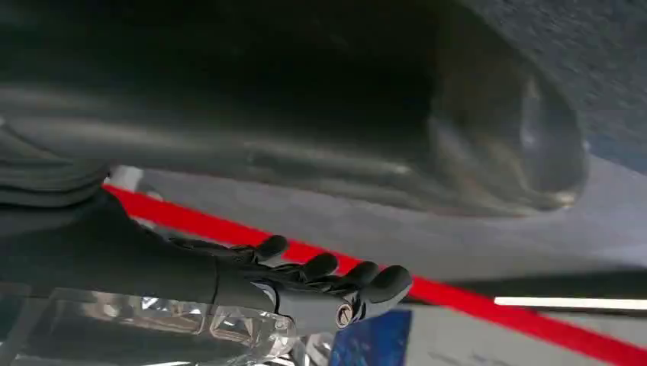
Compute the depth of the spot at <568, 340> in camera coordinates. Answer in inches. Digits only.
19
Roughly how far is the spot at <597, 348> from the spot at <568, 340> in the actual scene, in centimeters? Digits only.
4
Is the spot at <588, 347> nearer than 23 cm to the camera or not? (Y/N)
N
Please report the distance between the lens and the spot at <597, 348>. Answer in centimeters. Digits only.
47
